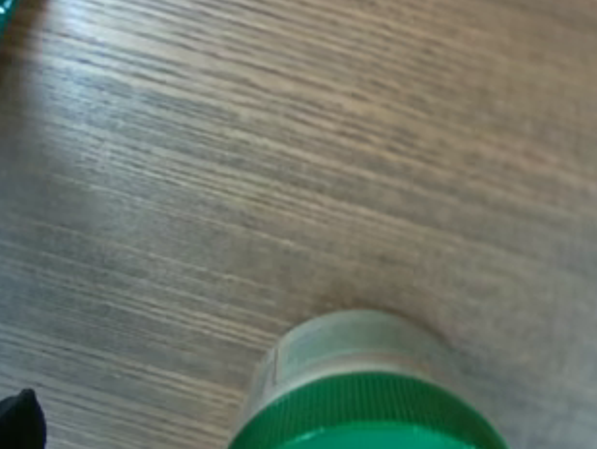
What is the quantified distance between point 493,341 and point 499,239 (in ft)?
0.103

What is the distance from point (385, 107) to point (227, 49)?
0.163 feet

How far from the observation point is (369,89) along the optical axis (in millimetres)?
183

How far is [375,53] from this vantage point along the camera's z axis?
18.2cm

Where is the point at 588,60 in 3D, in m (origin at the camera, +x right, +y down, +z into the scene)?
(0.086, -0.048, 0.177)

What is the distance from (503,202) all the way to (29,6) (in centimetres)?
15.1

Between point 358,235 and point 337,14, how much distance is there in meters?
0.065

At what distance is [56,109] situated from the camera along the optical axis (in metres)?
0.190

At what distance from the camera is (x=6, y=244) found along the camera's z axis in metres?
0.195

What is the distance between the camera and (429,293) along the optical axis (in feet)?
0.617

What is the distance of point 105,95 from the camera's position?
188 mm

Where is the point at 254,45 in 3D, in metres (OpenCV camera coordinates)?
(-0.013, -0.053, 0.184)

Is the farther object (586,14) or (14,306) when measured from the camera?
(14,306)

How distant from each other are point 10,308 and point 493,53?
16.4 centimetres

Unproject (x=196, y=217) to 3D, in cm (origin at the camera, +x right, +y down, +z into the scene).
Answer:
(-3.0, -0.2, 19.0)

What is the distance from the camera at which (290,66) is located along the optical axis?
0.184 meters

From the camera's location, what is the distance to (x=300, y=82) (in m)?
0.184

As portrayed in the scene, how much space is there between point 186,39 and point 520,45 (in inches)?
3.88

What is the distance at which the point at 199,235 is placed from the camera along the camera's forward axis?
7.51 inches
